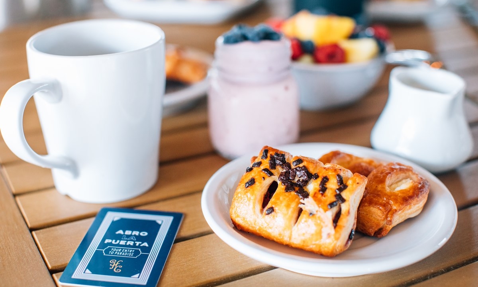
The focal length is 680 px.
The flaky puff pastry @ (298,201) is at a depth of forty-five centimetres.
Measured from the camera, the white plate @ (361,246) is forty-six centimetres away.
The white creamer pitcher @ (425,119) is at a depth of fifty-four centimetres.
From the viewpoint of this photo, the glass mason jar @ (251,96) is fifty-five centimetres away.
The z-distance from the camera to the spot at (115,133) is fifty centimetres.
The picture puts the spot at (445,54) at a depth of seventy-nine centimetres.
